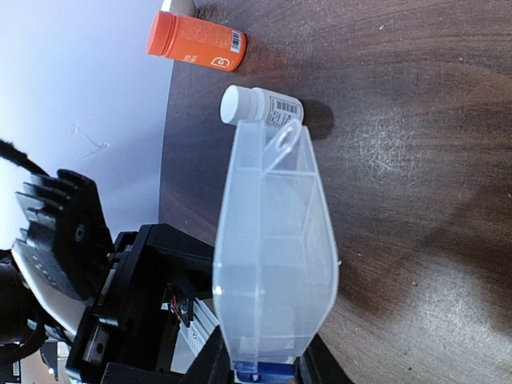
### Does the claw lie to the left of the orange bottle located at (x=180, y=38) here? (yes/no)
no

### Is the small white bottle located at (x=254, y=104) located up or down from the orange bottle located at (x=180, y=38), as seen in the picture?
down

